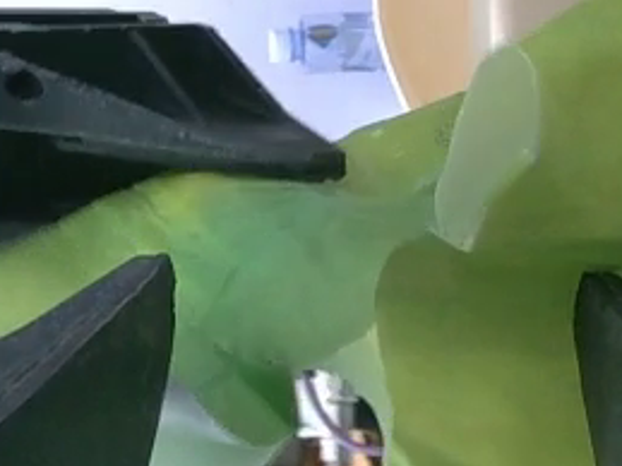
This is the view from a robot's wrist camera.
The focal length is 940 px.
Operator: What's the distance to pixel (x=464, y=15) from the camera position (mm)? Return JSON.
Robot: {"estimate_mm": 576}
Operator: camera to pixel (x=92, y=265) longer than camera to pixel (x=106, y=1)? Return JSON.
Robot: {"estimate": false}
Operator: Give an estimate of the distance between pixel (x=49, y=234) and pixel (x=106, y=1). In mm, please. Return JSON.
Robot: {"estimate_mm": 760}
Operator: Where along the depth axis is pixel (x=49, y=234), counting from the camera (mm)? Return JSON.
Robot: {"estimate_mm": 247}
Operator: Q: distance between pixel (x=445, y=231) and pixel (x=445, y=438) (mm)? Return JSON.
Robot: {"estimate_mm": 32}
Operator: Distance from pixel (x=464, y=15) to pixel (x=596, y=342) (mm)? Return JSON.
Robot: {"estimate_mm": 477}
